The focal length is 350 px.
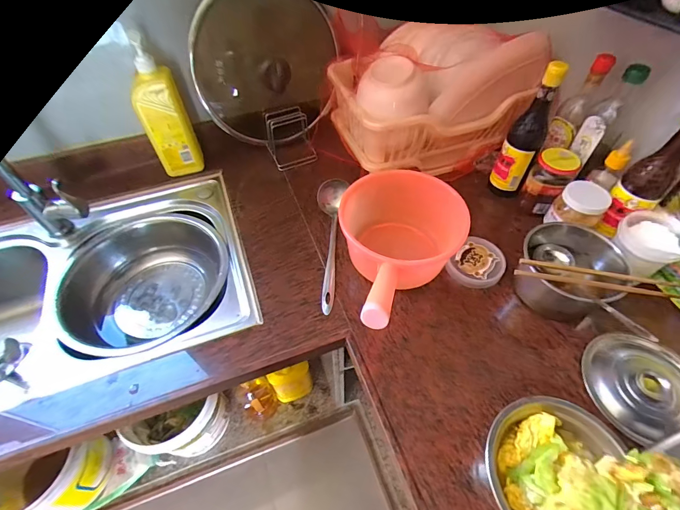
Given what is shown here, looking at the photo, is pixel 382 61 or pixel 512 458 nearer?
pixel 512 458

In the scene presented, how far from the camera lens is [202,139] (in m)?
0.812

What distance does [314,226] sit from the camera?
0.705 meters

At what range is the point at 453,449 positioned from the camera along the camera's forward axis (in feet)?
1.524

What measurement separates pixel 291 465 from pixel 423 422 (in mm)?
996

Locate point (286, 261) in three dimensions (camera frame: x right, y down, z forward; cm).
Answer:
(-9.9, 1.2, 65.3)

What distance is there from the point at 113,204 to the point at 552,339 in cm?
86.9

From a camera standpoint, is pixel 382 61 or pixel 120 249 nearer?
pixel 382 61

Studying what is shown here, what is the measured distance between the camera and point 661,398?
19.43 inches

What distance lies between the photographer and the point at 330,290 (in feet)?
2.018

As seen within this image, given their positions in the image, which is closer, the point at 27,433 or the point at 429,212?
the point at 27,433

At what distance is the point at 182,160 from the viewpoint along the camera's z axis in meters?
0.766

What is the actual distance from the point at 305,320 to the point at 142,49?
1.798ft

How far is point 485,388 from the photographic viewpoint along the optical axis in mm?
508

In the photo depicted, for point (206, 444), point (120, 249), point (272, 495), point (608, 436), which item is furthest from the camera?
point (272, 495)

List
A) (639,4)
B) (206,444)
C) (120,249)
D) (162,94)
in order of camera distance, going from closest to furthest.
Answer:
(639,4) < (162,94) < (120,249) < (206,444)

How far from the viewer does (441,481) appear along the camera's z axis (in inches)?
17.49

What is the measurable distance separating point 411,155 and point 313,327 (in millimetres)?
422

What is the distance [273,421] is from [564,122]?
115.3cm

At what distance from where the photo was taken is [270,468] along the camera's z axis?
1286 millimetres

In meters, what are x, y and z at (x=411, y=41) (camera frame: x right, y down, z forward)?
(0.149, -0.444, 0.728)

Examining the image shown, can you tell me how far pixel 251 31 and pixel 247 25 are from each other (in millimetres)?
13

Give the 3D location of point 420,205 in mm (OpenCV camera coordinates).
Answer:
(156, -97, 680)
